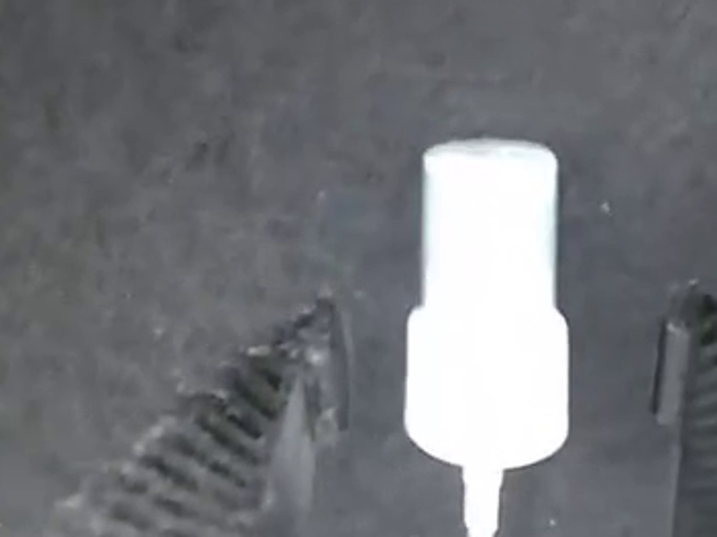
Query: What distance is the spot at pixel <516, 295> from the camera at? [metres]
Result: 0.116 m.
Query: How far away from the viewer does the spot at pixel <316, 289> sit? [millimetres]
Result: 142 mm.
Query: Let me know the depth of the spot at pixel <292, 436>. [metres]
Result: 0.111 m.
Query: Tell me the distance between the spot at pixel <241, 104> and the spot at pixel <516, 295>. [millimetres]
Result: 47 mm.
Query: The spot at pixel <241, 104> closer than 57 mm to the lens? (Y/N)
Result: N.
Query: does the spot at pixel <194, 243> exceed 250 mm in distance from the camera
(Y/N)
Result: N.
